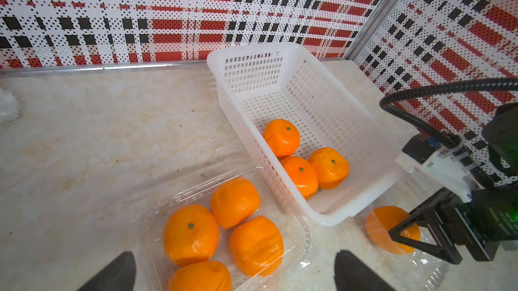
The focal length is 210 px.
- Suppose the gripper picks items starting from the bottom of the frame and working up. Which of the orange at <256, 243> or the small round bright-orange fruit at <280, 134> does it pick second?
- The small round bright-orange fruit
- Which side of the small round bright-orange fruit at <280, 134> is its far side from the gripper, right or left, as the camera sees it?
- Right
